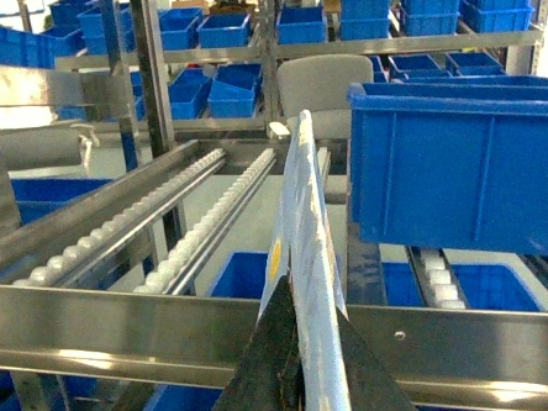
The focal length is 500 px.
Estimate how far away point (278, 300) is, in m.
0.080
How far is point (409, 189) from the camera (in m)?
0.563
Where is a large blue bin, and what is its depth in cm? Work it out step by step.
Location: (489, 167)
Edges: (490, 250), (499, 100)
Span in pixels = √((499 - 490)² + (250 - 100)²) = 150 px
Real span ≈ 17.3 cm
Depth = focal length × real span / span in pixels = 500 × 17.3 / 150 = 57.7 cm
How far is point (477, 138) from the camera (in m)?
0.532
